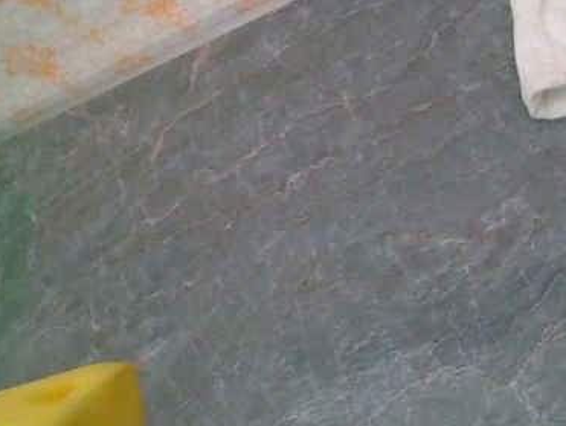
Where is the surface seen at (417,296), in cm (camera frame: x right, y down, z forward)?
(6.9, 4.3, 30.2)

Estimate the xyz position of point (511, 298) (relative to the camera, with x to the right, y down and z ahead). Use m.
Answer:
(0.108, 0.041, 0.273)

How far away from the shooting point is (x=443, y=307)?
292 mm

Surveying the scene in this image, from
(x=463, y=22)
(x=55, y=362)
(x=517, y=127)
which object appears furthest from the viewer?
(x=55, y=362)

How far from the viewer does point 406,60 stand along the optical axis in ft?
1.173

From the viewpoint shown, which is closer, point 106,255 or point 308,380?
point 308,380

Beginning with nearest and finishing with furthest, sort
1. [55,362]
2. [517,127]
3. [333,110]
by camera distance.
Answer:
1. [517,127]
2. [333,110]
3. [55,362]

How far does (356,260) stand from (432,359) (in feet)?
0.230

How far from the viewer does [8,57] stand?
55.0cm

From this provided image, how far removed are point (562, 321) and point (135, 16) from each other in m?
0.408

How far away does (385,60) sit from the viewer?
1.206ft

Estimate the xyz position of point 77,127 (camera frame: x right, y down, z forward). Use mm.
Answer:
(-177, -75, 541)

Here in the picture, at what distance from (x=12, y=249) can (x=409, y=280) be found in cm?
36.0

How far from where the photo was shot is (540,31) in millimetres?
293

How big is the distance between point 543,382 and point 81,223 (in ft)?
1.181

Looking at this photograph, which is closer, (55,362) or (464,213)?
(464,213)

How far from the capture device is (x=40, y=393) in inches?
3.42

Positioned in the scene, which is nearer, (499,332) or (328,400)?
(499,332)

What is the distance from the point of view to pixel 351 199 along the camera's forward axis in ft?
1.136

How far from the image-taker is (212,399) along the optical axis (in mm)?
355

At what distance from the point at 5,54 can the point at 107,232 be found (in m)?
0.207

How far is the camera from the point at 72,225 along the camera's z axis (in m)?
0.493
